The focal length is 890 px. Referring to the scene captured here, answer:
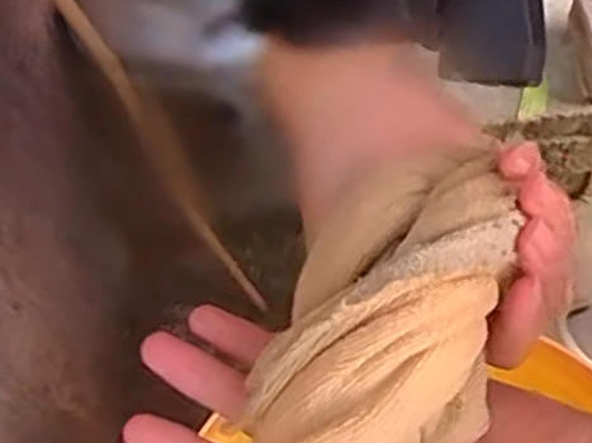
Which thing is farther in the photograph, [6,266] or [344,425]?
[6,266]

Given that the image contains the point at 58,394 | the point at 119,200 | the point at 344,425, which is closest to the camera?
the point at 344,425

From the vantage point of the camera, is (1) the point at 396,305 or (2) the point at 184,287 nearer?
(1) the point at 396,305

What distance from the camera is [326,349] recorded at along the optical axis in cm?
24.2

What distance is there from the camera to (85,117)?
796 millimetres

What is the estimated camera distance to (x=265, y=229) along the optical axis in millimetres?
965

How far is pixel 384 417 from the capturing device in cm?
23.1

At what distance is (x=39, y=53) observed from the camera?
71.9 cm

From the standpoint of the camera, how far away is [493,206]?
0.259m

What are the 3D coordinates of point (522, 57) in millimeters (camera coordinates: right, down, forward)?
(75, -54, 291)

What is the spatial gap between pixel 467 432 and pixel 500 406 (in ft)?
0.060

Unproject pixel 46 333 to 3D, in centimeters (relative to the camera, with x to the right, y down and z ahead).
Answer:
(-18.3, 8.3, 66.8)

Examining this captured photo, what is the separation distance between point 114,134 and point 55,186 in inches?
5.86

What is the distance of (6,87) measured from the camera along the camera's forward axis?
62.7cm

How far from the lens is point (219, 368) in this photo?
0.957 ft

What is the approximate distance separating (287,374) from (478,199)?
0.075 meters

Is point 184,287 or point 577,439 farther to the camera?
point 184,287

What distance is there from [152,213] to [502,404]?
67.3 centimetres

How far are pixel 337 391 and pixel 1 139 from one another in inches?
16.94

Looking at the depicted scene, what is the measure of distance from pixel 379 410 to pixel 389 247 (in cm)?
5.4

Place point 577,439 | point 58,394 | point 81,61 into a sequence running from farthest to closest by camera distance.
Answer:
1. point 81,61
2. point 58,394
3. point 577,439

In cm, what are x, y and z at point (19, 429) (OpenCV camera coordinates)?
(-18.3, 13.8, 60.0)

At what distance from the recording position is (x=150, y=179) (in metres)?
0.901
